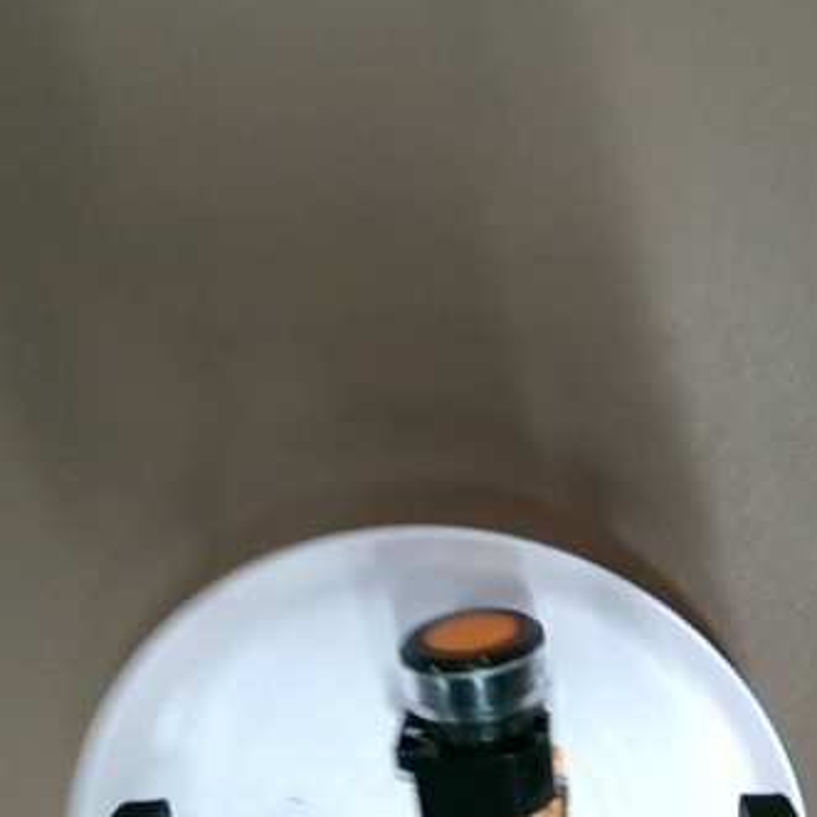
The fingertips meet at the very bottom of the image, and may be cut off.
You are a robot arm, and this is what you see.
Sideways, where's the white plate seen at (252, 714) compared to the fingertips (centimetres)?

left by 5.7 cm

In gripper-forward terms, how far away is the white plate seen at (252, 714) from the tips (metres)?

0.082 m

